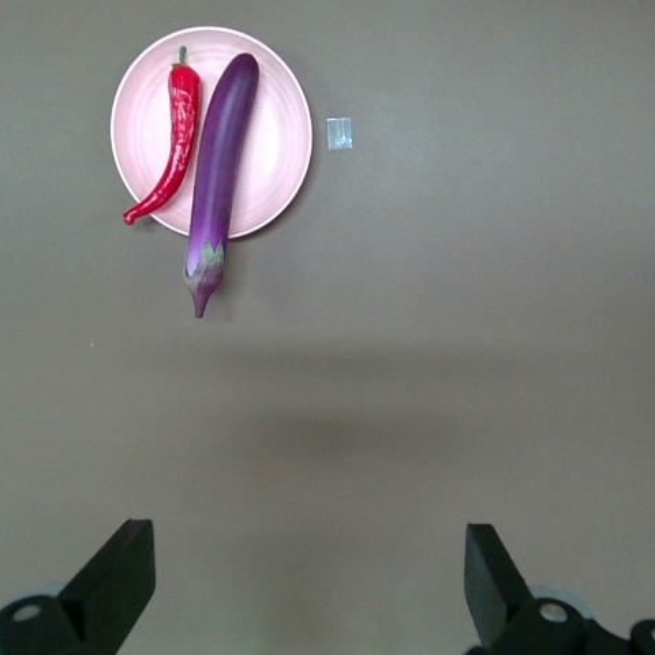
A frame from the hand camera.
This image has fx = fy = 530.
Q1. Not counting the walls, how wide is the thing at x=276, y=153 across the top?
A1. about 0.185 m

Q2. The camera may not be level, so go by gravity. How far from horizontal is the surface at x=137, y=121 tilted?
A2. about 22°

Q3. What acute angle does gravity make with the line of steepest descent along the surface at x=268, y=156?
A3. about 86°

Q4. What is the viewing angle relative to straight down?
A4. about 10°

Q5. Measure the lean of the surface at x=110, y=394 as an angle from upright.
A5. about 90°

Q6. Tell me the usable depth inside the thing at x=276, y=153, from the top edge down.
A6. about 0.017 m

